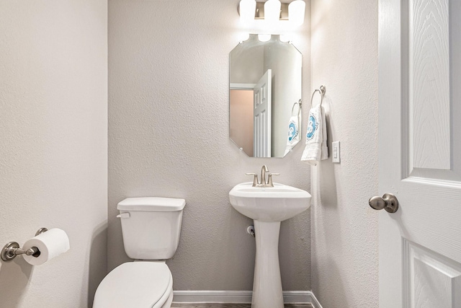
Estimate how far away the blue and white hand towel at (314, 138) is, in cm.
159.9
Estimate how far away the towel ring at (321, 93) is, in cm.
170.6
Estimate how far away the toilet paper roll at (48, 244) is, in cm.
101.9
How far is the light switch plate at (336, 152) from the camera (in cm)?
150.8
